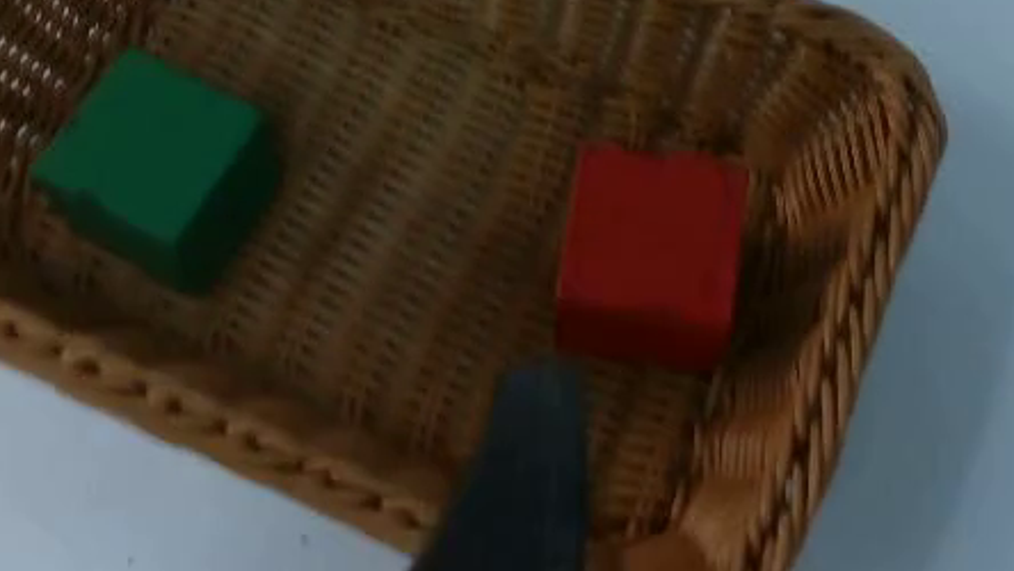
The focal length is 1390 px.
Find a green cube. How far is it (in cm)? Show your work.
Pixel: (161, 172)
Edge pixels: (79, 108), (250, 230)
Size in the image = sqrt((250 - 79)^2 + (230 - 108)^2) = 210 px
Actual size ≈ 6.5 cm
Distance = focal length * actual size / size in the image = 1390 * 6.5 / 210 = 43.0 cm
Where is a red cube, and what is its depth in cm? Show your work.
Pixel: (654, 234)
Edge pixels: (637, 361), (664, 157)
Size in the image = sqrt((664 - 637)^2 + (361 - 157)^2) = 206 px
Actual size ≈ 6.3 cm
Distance = focal length * actual size / size in the image = 1390 * 6.3 / 206 = 42.5 cm
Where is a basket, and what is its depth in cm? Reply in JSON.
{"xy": [435, 30], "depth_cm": 47.9}
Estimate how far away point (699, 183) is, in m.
0.396
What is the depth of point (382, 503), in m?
0.358
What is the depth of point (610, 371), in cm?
42.4
